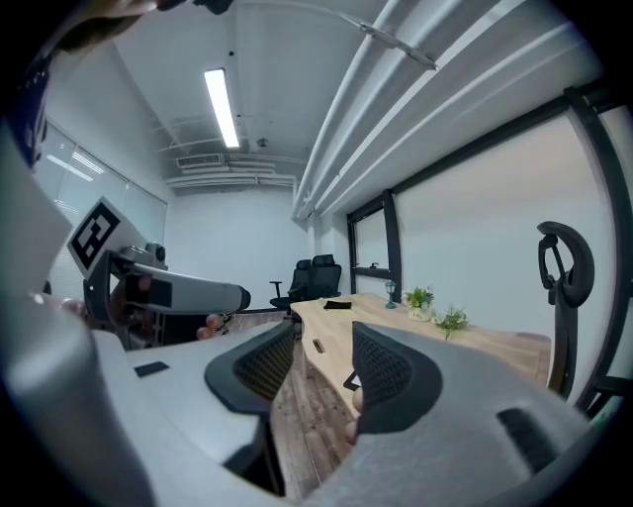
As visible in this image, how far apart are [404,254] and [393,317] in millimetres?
797

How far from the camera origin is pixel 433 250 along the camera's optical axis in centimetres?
103.4

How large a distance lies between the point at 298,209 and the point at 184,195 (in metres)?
2.675

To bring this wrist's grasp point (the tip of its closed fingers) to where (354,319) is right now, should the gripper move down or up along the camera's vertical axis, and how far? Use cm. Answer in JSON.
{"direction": "down", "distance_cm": 36.9}

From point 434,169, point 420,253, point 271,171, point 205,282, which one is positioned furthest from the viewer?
point 271,171

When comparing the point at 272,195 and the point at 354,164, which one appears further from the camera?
the point at 272,195

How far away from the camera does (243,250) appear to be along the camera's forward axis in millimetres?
2848

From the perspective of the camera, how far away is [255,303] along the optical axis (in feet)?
9.231

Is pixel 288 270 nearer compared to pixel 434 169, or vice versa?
pixel 434 169

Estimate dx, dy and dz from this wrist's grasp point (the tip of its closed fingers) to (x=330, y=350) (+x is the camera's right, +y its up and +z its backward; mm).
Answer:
(56, -361, -428)

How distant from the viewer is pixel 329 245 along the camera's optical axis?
8.079 ft

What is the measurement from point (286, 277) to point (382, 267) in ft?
6.522

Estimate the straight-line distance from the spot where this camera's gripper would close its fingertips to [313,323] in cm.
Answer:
80.2

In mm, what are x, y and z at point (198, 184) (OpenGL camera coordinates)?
(-2401, 1267, -2359)

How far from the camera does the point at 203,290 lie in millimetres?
85

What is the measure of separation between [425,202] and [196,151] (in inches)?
154.07

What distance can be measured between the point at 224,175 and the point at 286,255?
2.021m

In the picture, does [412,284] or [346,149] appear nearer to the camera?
[346,149]

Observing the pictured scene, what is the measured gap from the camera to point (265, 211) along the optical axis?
3041 mm

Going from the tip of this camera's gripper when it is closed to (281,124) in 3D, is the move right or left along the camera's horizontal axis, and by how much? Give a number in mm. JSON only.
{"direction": "left", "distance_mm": 608}

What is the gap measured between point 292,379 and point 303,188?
2101 mm

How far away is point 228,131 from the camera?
4.852 ft

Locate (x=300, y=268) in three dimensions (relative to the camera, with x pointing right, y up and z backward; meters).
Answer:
(-0.340, -0.380, -2.704)

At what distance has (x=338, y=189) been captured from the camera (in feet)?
6.274

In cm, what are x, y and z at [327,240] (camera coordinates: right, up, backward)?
(15.9, 13.9, -254.7)

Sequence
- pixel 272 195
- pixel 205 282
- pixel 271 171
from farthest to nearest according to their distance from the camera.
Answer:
1. pixel 272 195
2. pixel 271 171
3. pixel 205 282

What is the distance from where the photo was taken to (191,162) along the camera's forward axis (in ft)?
6.636
